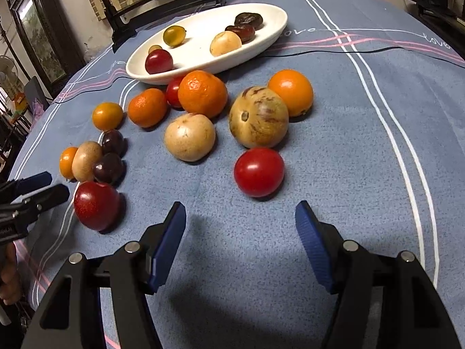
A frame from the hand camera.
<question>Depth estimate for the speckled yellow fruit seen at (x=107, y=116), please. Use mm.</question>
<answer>approximately 210 mm</answer>
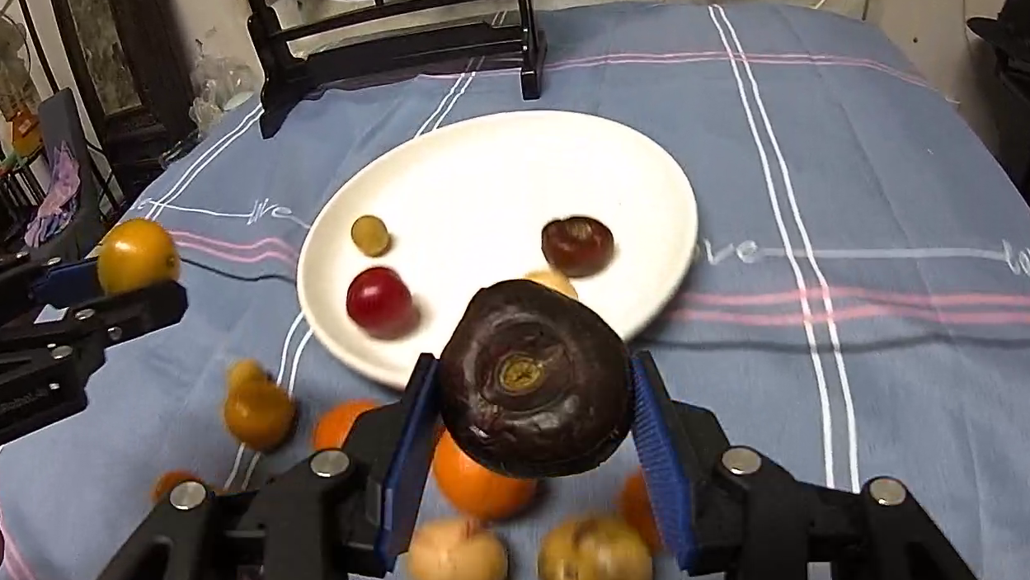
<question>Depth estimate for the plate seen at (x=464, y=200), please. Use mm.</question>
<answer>approximately 375 mm</answer>
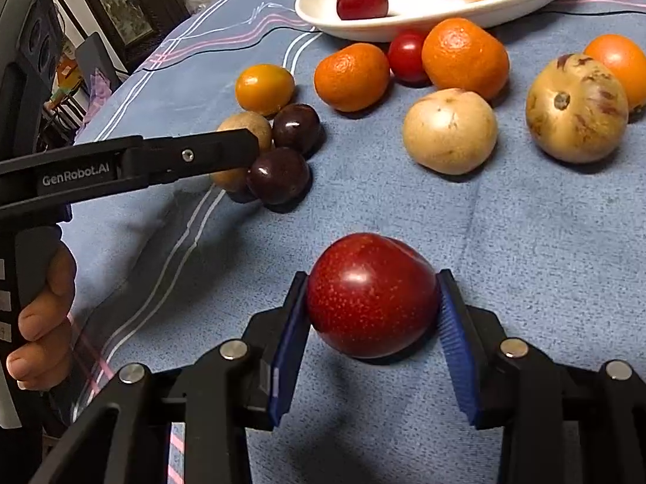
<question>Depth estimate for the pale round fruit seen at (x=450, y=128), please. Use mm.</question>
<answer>approximately 141 mm</answer>
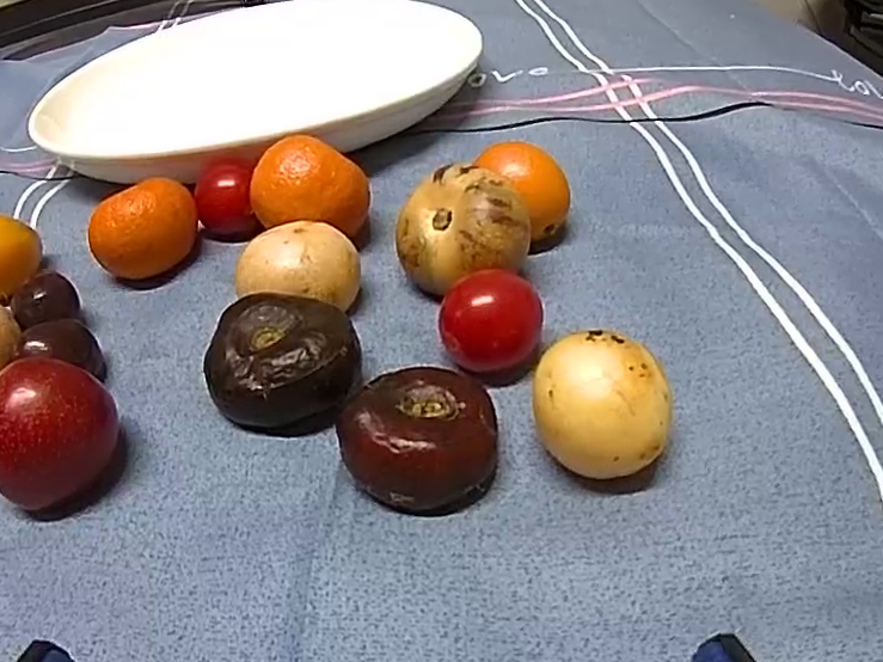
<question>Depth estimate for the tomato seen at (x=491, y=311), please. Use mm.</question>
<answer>approximately 204 mm</answer>
